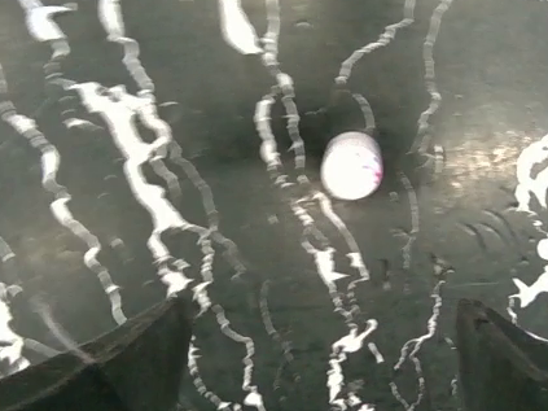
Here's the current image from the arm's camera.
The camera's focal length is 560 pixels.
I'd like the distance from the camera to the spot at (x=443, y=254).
roughly 22.6 cm
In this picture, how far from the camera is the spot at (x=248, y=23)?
roughly 20.7 cm
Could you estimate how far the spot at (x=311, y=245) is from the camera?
roughly 23.3 cm
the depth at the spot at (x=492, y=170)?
roughly 21.1 cm
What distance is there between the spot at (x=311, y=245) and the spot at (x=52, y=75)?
roughly 11.6 cm
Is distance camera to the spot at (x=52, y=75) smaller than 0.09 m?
no
